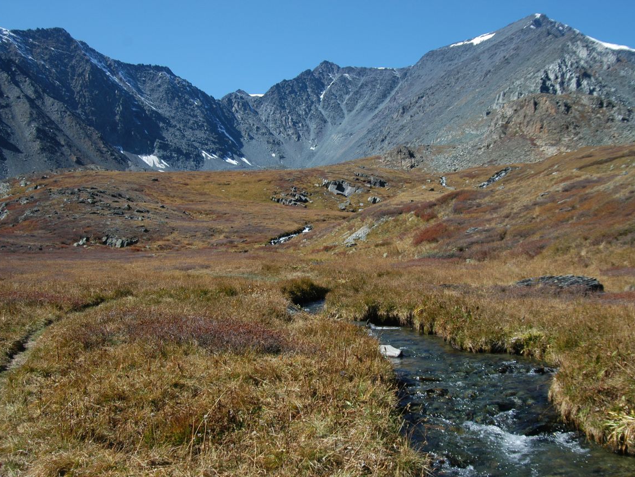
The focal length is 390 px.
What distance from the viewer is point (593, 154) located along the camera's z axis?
61256 millimetres

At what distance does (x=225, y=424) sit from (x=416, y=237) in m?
35.7

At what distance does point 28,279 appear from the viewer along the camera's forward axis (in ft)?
81.1

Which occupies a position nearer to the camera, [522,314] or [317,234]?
[522,314]

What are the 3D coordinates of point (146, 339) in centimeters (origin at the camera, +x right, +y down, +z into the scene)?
(-459, 272, 1062)

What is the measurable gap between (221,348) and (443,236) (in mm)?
31893

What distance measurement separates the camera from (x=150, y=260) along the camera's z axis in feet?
143

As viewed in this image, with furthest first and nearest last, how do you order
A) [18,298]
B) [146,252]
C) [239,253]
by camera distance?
[146,252]
[239,253]
[18,298]

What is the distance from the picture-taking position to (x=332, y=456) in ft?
18.5

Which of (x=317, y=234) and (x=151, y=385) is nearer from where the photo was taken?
(x=151, y=385)

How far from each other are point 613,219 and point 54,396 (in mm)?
32188

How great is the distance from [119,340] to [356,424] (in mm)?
7522

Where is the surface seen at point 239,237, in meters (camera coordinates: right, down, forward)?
(-14.72, -0.13, 74.31)

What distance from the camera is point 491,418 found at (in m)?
8.38

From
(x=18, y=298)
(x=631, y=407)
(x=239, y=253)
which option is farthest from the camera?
(x=239, y=253)

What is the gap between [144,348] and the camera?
989cm

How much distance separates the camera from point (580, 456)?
22.5 feet

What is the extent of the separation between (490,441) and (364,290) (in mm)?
12720

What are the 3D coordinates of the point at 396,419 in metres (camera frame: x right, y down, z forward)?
(1.52, 3.48, 7.41)

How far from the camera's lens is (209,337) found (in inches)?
421

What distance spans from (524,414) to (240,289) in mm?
14674

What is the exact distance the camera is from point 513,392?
31.0ft

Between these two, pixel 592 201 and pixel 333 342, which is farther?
pixel 592 201
